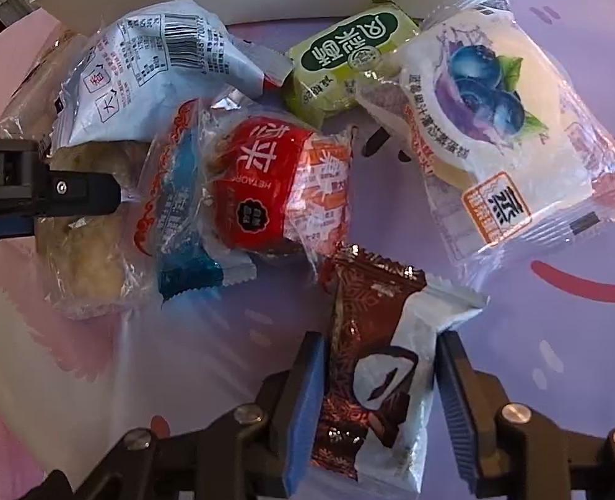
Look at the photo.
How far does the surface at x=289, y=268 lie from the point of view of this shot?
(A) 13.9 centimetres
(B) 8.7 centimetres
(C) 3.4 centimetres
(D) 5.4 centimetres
(A) 13.9 centimetres
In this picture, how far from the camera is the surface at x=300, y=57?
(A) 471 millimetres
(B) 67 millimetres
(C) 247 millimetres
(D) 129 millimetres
(D) 129 millimetres
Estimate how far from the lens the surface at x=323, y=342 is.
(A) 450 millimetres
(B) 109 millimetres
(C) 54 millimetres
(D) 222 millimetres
(B) 109 millimetres
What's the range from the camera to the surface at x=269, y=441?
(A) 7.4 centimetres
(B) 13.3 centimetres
(A) 7.4 centimetres
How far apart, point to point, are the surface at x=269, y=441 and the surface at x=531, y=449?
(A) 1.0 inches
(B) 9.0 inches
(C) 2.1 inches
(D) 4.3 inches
(C) 2.1 inches
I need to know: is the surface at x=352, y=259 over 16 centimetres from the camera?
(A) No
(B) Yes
(A) No
